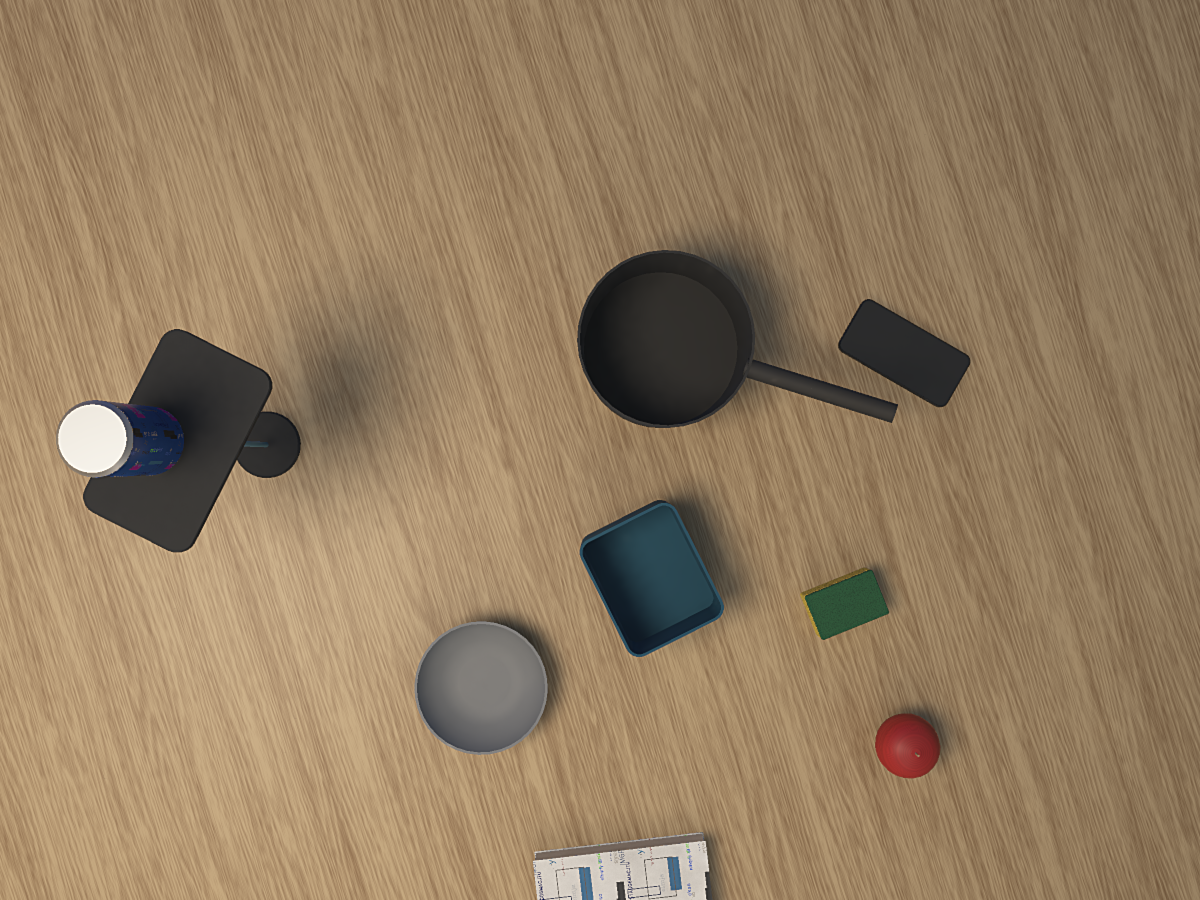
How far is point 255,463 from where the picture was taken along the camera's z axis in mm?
1324

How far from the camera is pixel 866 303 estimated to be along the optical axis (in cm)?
132.6

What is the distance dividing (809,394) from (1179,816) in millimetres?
708

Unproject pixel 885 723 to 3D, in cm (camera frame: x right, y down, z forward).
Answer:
(34.0, 32.6, 129.5)

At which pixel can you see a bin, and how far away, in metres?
[650,578], 1.328 metres

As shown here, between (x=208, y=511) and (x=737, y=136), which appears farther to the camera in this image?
(x=737, y=136)

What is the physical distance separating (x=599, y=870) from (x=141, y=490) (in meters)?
0.687

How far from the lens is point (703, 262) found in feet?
4.016

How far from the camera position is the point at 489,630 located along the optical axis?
1.308m

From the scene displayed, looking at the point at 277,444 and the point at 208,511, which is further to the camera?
the point at 277,444

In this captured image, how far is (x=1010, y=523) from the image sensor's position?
1.332 m

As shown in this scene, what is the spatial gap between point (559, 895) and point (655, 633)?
1.084ft

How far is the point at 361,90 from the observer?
133.6 cm

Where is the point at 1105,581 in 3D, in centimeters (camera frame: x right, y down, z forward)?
(62.0, 16.1, 133.1)

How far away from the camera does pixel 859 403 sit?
1195mm

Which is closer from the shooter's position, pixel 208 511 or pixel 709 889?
pixel 208 511

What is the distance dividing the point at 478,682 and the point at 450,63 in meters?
0.761

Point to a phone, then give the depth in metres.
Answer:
(904, 353), 1.325 metres

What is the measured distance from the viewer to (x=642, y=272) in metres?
1.316
